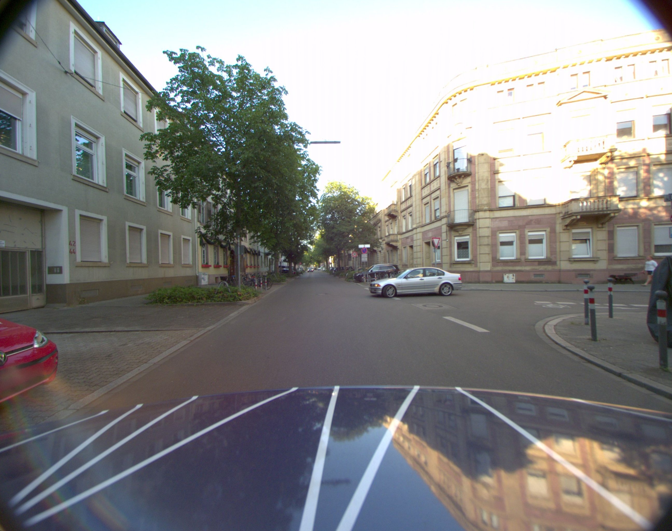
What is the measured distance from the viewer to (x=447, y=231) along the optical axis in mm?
18138

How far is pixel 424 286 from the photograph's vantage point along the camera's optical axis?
10.9m

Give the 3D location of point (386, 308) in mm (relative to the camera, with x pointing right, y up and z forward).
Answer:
(1852, -1522, 8867)

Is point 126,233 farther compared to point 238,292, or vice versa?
point 126,233

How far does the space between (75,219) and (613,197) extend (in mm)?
26653

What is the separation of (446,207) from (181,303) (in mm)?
18078

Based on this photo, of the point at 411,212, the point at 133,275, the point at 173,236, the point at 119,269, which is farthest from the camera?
the point at 411,212

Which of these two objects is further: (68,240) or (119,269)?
(119,269)

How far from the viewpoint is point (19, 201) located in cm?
760

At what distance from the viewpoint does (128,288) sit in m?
11.9

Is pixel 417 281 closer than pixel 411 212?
Yes

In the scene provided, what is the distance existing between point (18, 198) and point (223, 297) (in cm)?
689

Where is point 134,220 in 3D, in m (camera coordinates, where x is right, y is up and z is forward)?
(-10.77, 2.54, 12.56)

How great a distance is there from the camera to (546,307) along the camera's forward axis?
8879 mm

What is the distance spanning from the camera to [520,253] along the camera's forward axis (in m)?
15.9

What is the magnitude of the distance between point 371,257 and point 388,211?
1367cm

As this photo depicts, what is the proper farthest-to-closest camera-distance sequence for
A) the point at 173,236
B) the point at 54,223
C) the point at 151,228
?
the point at 173,236
the point at 151,228
the point at 54,223

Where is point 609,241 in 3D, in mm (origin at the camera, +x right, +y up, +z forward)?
(16751, 1640, 14546)

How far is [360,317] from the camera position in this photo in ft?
24.4

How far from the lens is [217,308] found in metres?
9.74

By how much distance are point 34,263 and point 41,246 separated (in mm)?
706

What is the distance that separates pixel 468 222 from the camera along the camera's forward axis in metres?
17.0

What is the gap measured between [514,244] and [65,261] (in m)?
23.7
